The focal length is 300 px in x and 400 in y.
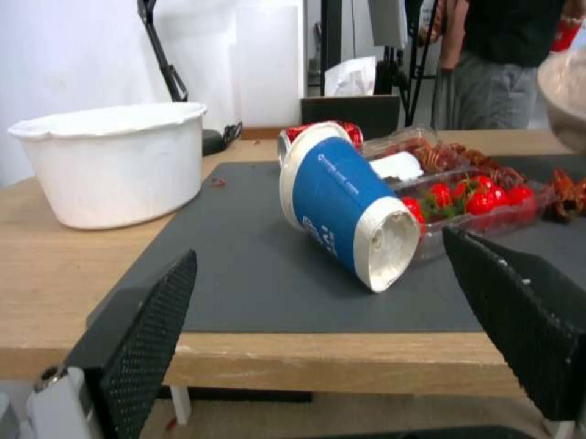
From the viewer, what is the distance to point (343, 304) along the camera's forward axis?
0.23 m

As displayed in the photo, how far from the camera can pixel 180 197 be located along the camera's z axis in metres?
0.39

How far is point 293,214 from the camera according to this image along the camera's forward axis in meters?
0.29

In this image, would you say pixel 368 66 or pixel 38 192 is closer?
pixel 38 192

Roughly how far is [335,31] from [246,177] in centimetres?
55.8

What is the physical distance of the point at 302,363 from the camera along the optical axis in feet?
0.61

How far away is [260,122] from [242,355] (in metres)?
0.64

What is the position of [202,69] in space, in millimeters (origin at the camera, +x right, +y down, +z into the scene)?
(-236, -303, 777)

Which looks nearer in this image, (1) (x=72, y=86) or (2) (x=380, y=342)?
(2) (x=380, y=342)

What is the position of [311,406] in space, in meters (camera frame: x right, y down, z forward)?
(0.072, 0.516, 1.108)

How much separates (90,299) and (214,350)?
0.422ft

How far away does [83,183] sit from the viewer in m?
0.32

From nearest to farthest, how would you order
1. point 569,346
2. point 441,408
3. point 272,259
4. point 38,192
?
point 569,346
point 272,259
point 38,192
point 441,408

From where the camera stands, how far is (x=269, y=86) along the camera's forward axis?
74.7 centimetres

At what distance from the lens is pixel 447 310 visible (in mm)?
216

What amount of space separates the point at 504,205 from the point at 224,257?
0.900ft

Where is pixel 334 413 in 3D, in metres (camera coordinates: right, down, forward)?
(0.156, 0.526, 1.084)

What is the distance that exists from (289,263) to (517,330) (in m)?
0.21

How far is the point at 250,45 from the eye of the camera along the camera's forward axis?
0.72 m

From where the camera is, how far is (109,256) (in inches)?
11.82

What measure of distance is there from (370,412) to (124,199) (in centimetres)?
103.6

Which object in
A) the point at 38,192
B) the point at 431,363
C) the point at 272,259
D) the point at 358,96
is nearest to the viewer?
the point at 431,363
